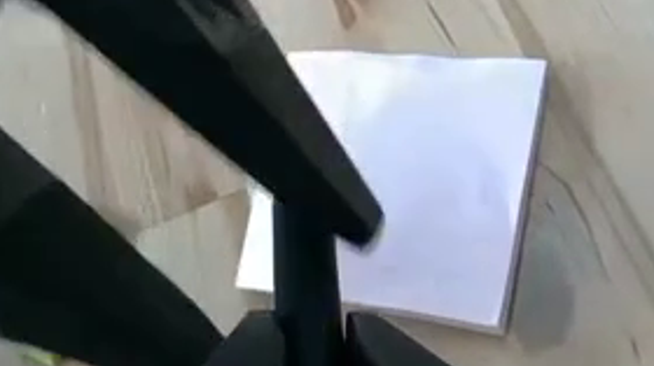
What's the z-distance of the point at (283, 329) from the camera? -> 3.9 in
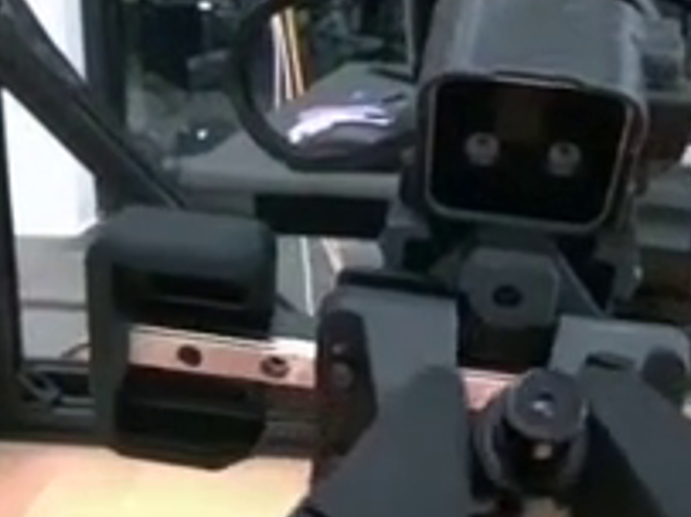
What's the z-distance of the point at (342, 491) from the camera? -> 3.1 in
